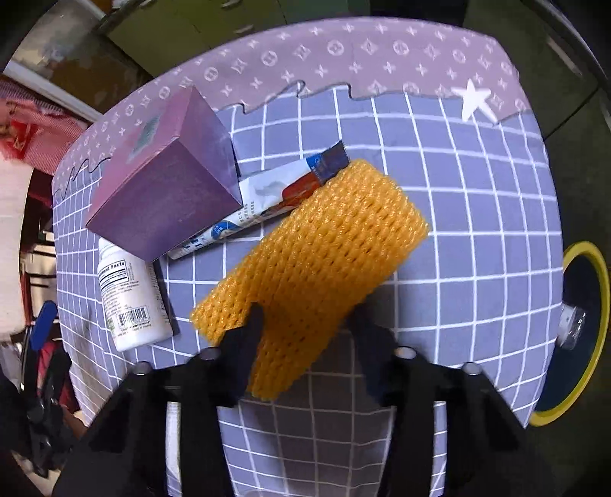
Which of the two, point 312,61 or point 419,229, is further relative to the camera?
point 312,61

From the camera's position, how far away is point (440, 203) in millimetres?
120

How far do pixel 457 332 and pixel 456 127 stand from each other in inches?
5.26

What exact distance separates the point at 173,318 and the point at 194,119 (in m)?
0.133

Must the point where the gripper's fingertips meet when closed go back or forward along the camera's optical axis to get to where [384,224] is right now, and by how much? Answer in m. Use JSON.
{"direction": "back", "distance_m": 0.023}

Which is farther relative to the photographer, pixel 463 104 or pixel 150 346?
pixel 150 346

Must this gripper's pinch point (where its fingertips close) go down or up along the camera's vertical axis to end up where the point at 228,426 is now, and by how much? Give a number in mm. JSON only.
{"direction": "down", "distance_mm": 93}

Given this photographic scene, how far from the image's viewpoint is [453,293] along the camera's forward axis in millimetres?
114

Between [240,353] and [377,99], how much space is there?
169mm

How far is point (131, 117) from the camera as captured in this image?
16.3 cm

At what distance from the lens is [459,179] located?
118mm

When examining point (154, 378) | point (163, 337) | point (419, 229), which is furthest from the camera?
point (163, 337)

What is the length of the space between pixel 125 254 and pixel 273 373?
0.119 meters

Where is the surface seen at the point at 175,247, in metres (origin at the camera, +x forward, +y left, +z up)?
(0.133, 0.080, 0.003)

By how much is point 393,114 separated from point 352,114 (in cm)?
2.8

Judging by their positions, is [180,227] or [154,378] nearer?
[154,378]

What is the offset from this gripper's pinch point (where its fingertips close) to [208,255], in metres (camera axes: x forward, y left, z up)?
(0.017, 0.063, 0.034)

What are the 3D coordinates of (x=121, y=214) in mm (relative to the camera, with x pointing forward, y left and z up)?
(90, 89, 19)

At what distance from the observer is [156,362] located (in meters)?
0.151

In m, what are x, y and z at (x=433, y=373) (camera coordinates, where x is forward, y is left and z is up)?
(0.065, -0.046, -0.042)

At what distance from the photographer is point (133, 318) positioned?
4.44 inches

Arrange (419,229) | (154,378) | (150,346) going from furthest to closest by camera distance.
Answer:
(150,346)
(419,229)
(154,378)

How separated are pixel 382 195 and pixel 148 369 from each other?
4.99 inches

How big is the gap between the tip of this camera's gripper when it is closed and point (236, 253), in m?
0.057

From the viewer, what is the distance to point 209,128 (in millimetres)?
109

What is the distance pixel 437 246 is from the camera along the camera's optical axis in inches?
4.66

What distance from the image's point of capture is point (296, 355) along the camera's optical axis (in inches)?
4.46
